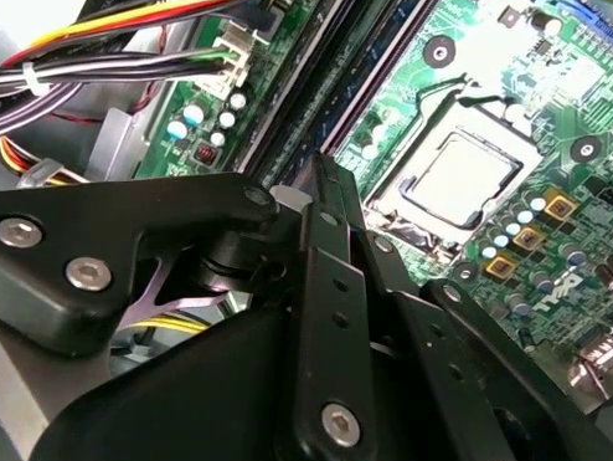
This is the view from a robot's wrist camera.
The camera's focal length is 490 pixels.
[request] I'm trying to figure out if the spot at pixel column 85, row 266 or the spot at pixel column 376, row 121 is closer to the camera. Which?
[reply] the spot at pixel column 85, row 266
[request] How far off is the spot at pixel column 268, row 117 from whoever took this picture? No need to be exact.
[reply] 178 millimeters
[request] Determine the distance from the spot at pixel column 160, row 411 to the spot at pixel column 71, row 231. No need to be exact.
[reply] 33 millimeters
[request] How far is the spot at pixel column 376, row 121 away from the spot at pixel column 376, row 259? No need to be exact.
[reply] 93 millimeters
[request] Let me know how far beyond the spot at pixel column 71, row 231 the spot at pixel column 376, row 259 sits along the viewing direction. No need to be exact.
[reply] 44 millimeters
